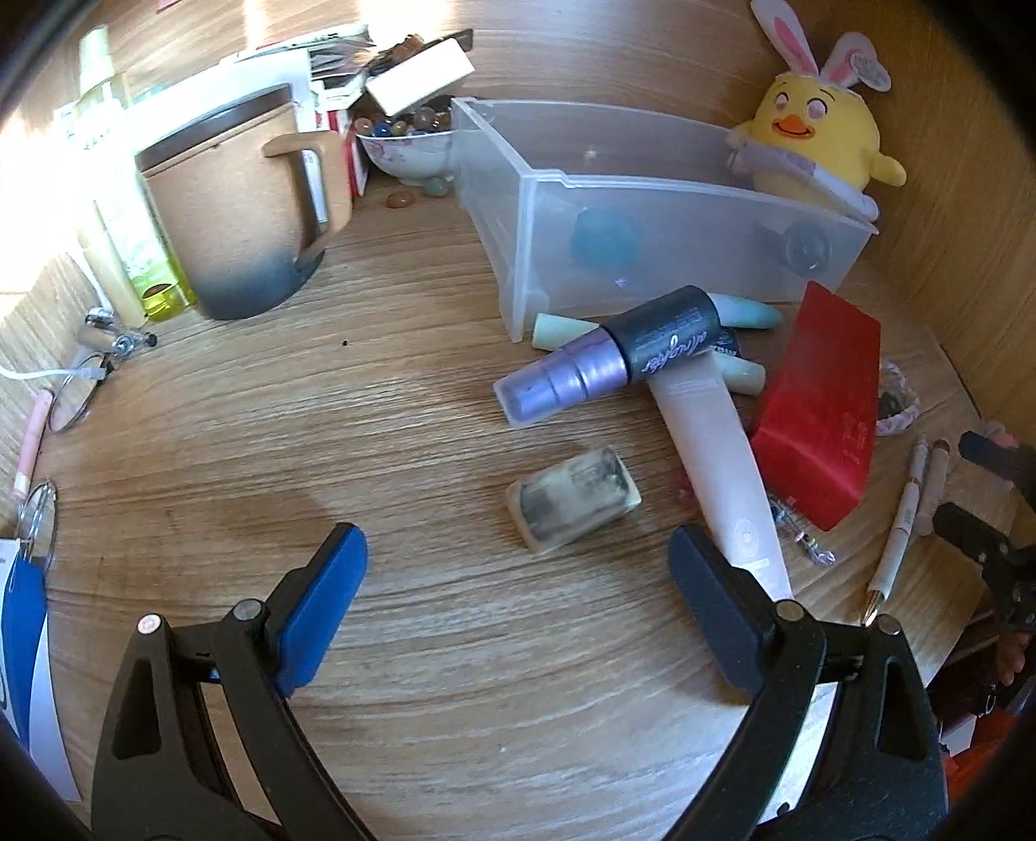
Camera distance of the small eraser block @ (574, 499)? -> approx. 0.123 m
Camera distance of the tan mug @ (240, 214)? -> approx. 0.130 m
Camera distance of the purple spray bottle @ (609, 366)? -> approx. 0.133 m
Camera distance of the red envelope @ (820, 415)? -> approx. 0.125 m
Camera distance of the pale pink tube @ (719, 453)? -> approx. 0.125 m
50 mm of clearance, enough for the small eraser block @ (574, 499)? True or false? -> true
